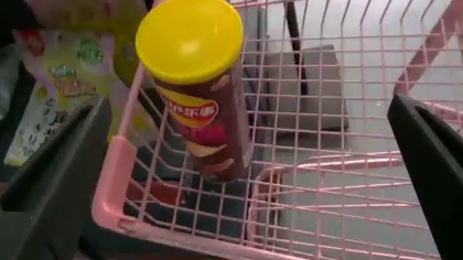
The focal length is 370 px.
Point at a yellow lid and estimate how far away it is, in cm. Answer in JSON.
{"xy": [191, 29], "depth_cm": 24.6}
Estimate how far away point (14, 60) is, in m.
0.75
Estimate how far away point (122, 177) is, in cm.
32.6
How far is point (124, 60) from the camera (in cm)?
50.0
